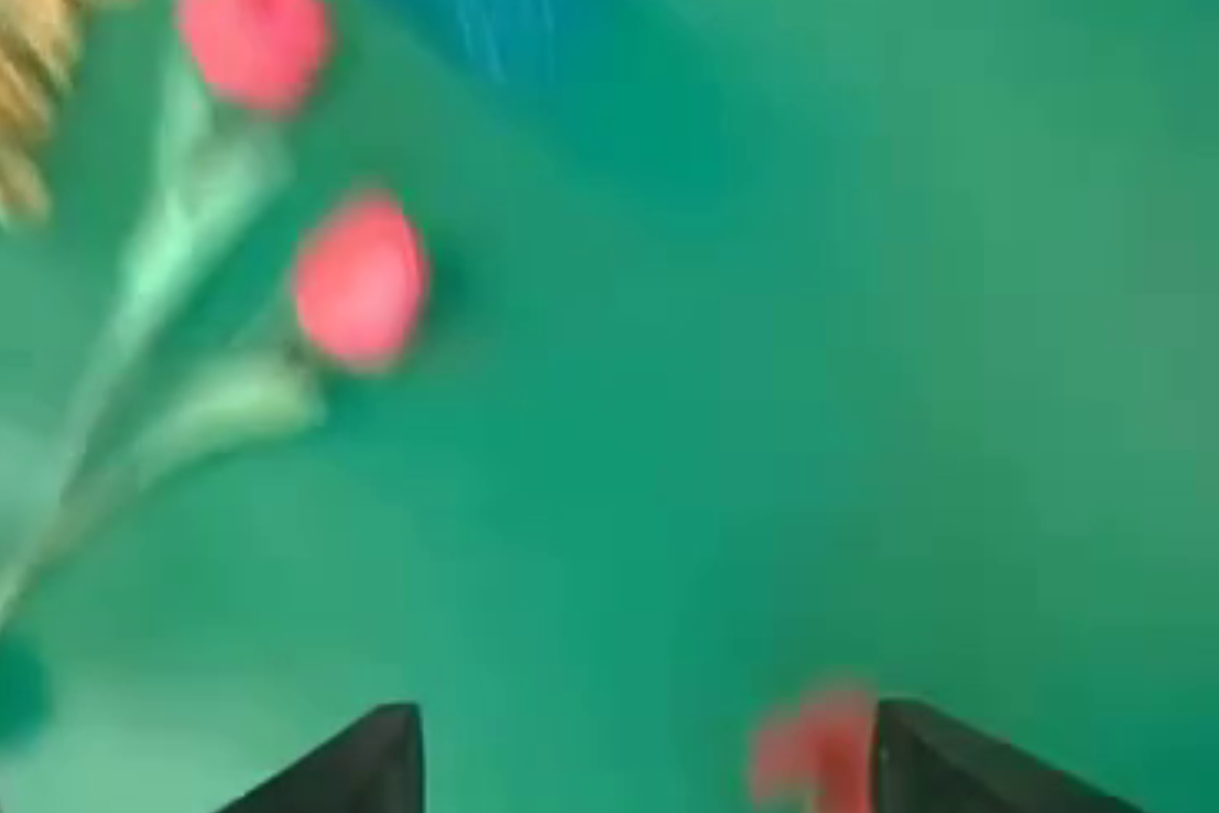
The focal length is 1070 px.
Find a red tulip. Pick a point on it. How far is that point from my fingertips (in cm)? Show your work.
Where the fingertips would meet: at (658, 748), depth: about 10.9 cm
Red tulip: at (358, 285), depth: about 31.9 cm
Forward = object depth - fingertip depth = 31.9 - 10.9 = 21.0 cm
Right of the fingertips: about -6.9 cm
Down from the fingertips: about -10.2 cm
Total distance = sqrt(forward^2 + right^2 + down^2) = sqrt(21.0^2 + (-6.9)^2 + (-10.2)^2) = 24.3 cm
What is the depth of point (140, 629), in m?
0.411
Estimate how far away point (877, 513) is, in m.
0.252
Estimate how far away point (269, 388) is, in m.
0.361
